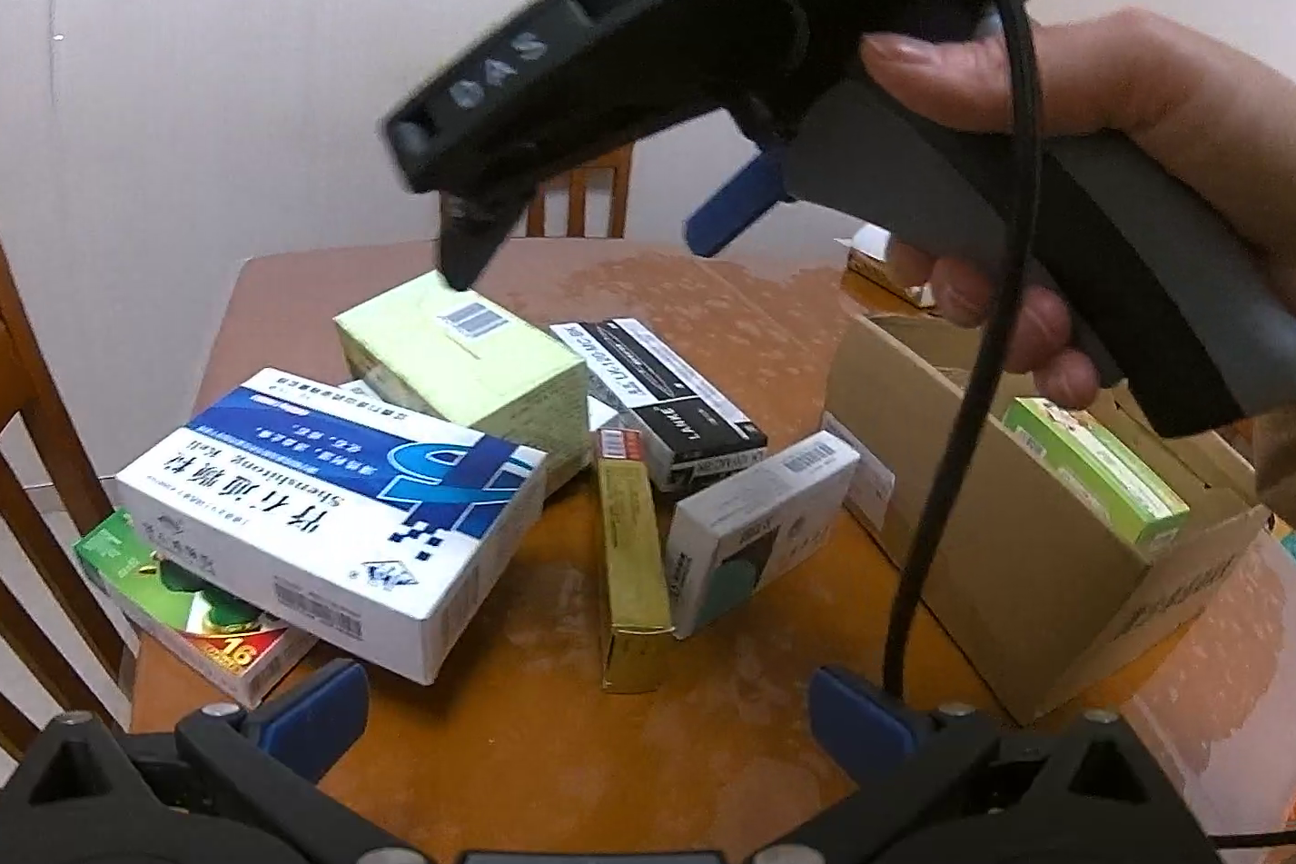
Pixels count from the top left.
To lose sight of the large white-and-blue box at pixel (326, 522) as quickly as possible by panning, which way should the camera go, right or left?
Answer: Right
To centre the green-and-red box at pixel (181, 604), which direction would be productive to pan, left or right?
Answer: Left
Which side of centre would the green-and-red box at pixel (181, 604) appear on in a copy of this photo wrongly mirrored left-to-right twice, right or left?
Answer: Left
